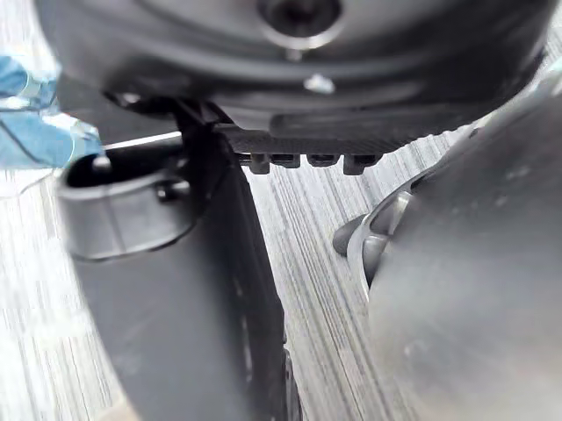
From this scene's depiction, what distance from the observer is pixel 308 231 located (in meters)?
0.66

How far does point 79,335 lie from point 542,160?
38.86 inches

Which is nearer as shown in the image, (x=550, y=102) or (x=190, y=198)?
(x=190, y=198)

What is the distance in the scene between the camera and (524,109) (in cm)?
9.2

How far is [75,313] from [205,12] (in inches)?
37.97

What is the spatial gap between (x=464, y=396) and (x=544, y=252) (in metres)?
0.05

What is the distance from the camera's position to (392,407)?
1.916ft

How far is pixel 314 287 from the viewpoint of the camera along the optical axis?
649 mm

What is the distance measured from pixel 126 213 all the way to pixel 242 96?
0.03 meters

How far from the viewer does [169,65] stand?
0.04 meters

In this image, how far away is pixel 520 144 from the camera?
0.09 metres

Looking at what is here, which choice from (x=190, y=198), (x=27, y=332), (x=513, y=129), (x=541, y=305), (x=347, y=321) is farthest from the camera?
(x=27, y=332)

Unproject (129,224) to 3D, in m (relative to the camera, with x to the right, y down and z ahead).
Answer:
(-0.026, 0.002, 0.044)

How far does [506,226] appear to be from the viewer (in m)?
0.08

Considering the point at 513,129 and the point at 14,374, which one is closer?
the point at 513,129

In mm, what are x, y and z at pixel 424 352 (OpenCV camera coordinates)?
(52, 51, 99)

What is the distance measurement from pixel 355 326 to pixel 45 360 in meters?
0.88

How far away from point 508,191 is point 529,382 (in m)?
0.06

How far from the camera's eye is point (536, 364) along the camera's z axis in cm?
6.7

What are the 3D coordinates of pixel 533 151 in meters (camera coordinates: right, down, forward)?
(0.078, -0.020, 0.082)

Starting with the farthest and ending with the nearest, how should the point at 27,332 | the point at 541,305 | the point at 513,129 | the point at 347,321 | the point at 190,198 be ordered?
the point at 27,332 → the point at 347,321 → the point at 513,129 → the point at 541,305 → the point at 190,198

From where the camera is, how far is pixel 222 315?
2.09 inches

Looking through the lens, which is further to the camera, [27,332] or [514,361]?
[27,332]
